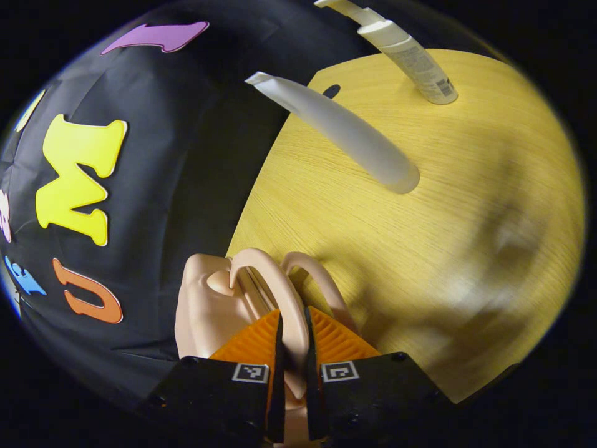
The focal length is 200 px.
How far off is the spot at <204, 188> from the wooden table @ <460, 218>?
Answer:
approx. 0.439 m
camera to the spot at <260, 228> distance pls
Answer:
approx. 0.394 m
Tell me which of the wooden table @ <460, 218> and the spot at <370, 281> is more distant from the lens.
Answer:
the spot at <370, 281>
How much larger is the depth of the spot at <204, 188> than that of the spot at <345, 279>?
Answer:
approx. 0.182 m
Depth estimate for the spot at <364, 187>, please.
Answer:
approx. 0.219 m
